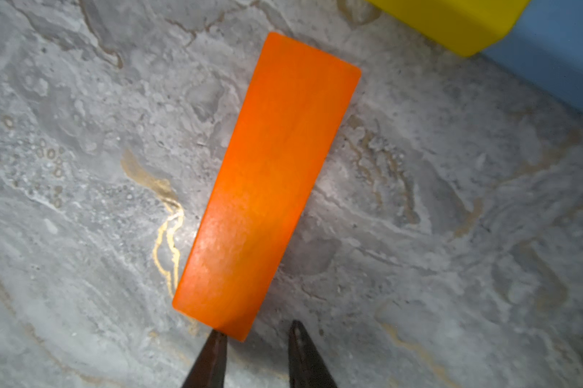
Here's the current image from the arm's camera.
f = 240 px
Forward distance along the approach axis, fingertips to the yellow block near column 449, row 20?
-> 1.7 centimeters
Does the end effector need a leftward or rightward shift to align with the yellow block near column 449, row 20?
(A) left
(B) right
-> (B) right
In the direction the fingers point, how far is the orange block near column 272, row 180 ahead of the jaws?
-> 1.0 centimeters
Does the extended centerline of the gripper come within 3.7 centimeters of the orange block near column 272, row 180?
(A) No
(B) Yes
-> (A) No
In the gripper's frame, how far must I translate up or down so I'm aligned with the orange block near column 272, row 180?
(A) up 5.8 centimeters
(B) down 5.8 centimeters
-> (A) up 5.8 centimeters
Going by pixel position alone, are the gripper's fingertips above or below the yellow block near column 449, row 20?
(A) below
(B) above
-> (A) below
